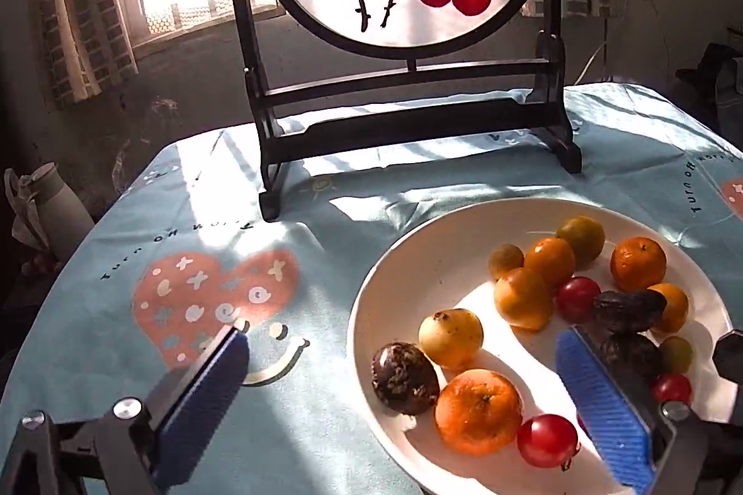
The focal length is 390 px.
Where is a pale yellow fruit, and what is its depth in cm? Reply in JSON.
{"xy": [451, 338], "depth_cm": 20.9}
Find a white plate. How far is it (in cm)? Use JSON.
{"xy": [400, 285], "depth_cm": 27.0}
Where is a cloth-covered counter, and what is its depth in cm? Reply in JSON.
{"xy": [288, 480], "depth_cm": 17.7}
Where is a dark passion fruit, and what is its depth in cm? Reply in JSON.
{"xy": [403, 377], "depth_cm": 18.7}
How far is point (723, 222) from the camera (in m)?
0.292
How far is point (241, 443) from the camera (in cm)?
19.4
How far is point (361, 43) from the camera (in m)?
0.387
